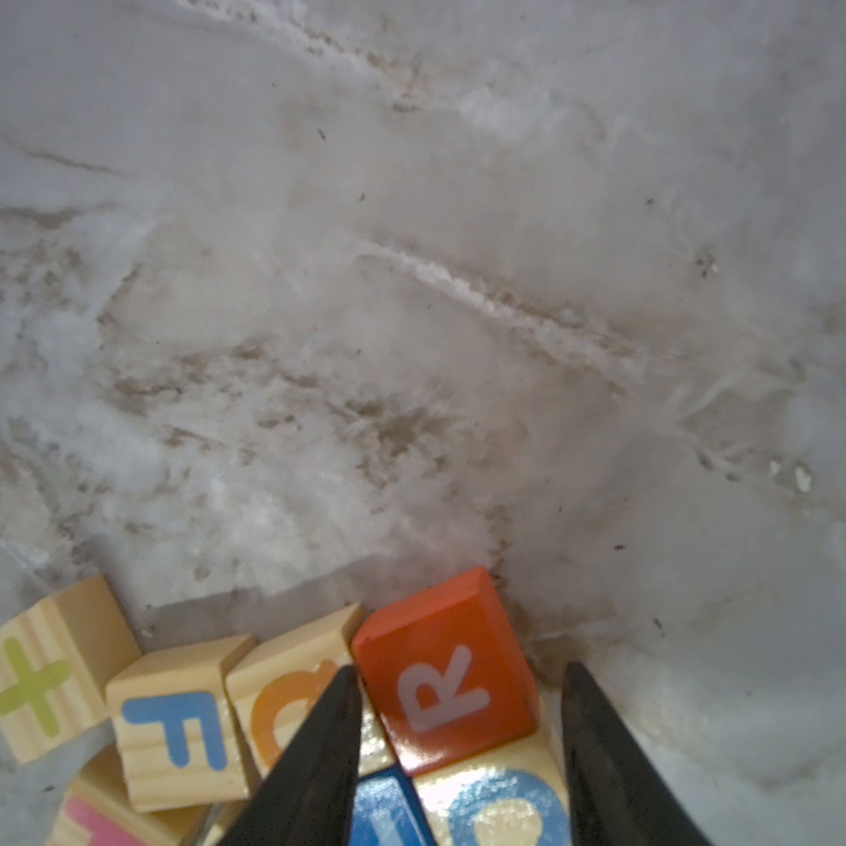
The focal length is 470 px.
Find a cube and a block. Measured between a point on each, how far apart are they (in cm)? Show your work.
Cube: at (282, 677), depth: about 10.1 cm
Block: at (46, 662), depth: about 10.9 cm
Difference across the image: about 5.7 cm
Depth difference = 10.9 - 10.1 = 0.8 cm
Total distance = sqrt(difference across the image^2 + depth difference^2) = sqrt(5.7^2 + 0.8^2) = 5.8 cm
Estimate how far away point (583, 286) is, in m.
0.103
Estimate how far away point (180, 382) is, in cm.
11.7
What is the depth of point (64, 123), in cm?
11.8
